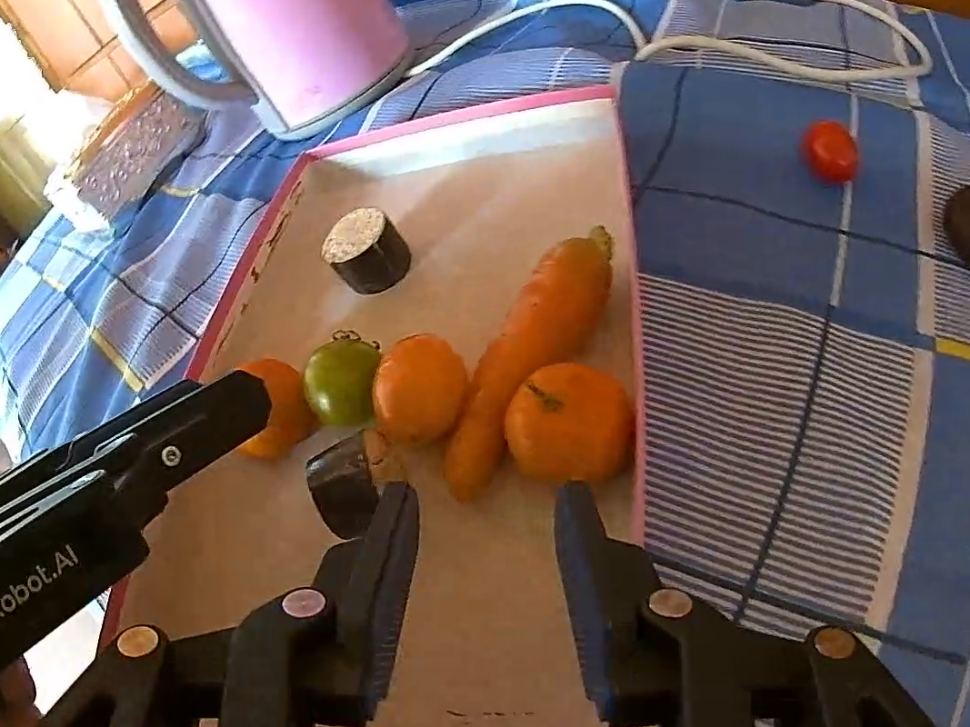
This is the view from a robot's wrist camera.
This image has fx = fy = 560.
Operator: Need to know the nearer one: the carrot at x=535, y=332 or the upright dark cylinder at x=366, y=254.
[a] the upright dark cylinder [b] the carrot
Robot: [b]
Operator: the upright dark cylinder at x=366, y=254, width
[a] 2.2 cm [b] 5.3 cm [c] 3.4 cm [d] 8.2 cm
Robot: [c]
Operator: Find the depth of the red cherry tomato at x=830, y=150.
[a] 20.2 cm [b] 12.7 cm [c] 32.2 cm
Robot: [a]
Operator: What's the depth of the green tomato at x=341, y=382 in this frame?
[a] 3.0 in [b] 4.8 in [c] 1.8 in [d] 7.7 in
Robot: [d]
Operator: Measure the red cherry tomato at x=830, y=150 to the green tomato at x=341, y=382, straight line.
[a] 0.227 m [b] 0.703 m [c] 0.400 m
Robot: [a]
